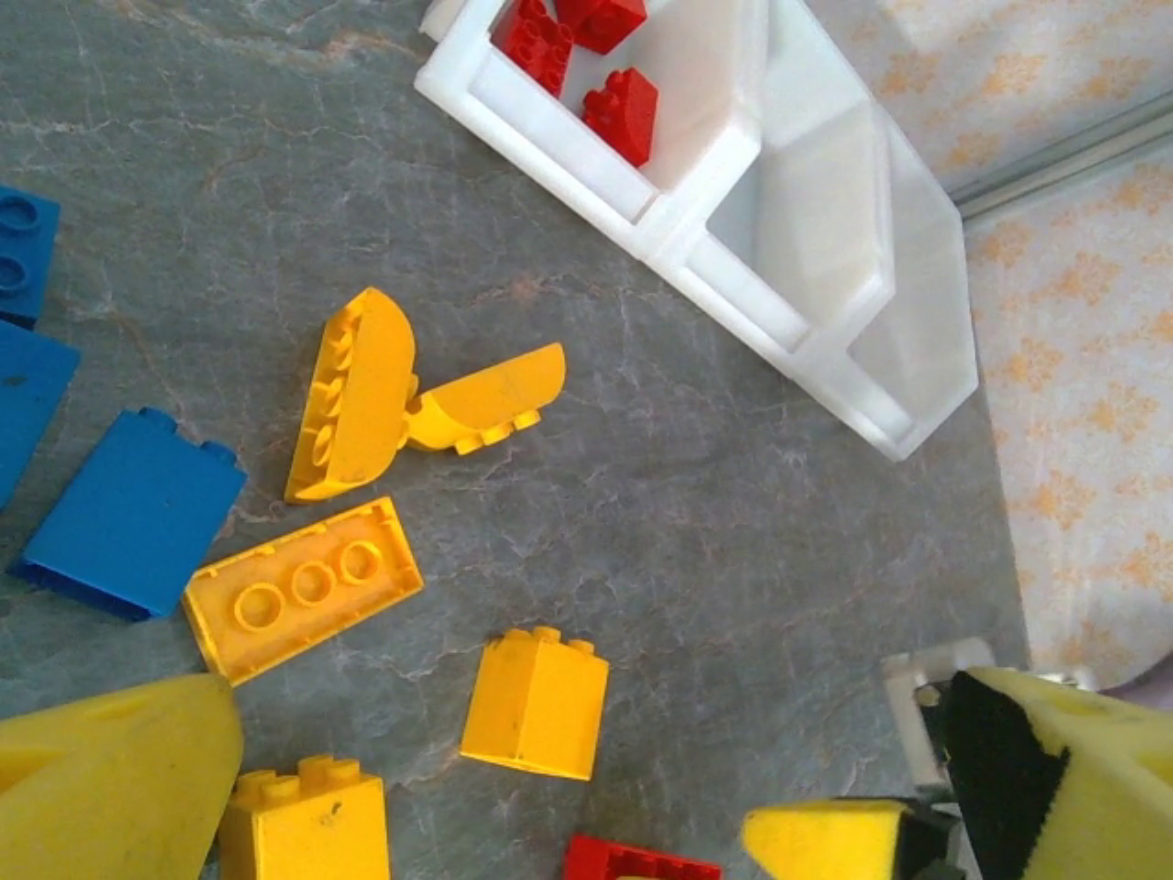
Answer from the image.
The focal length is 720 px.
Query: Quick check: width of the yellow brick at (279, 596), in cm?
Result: 3.2
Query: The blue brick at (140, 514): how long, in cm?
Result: 4.7
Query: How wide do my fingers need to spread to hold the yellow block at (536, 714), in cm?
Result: 4.3
